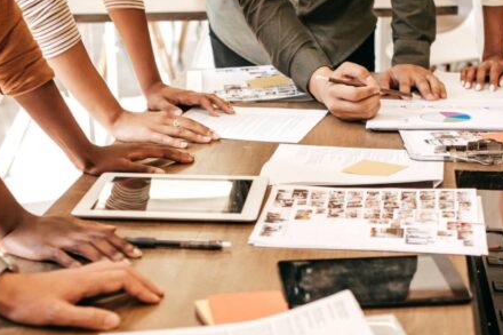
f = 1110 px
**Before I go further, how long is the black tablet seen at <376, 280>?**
18 centimeters

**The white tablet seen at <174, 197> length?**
22 centimeters

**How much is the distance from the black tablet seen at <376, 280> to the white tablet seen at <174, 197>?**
34 centimeters

